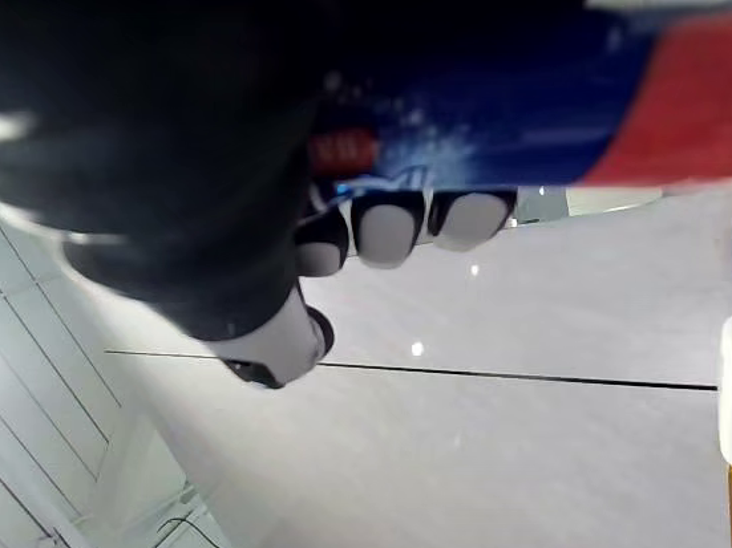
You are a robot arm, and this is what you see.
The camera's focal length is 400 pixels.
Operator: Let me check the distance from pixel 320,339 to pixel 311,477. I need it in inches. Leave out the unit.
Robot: 37.2
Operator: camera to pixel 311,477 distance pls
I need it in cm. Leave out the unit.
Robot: 94.3
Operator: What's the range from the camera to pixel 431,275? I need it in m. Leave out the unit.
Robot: 0.547
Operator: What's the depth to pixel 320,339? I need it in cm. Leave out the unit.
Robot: 12.5
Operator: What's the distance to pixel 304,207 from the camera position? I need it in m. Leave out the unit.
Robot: 0.078
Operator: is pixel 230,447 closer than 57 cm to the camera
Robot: nope
